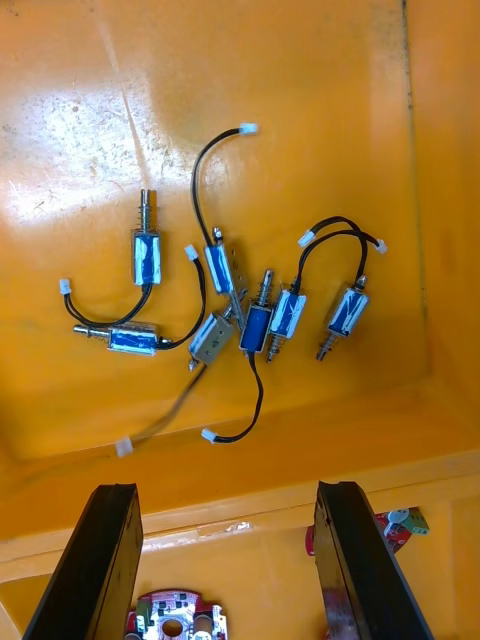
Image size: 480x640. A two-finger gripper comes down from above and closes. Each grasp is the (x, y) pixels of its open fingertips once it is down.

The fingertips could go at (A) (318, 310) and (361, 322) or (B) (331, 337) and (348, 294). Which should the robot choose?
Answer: A

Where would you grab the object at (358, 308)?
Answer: [[311, 308], [365, 326]]

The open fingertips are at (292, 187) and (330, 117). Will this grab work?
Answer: No

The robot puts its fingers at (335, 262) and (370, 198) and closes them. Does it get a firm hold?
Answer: Yes

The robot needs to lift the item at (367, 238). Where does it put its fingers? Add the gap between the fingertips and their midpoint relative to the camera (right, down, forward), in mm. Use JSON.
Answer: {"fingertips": [[337, 261], [365, 193]], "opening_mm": 41, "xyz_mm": [70, -48, 228]}

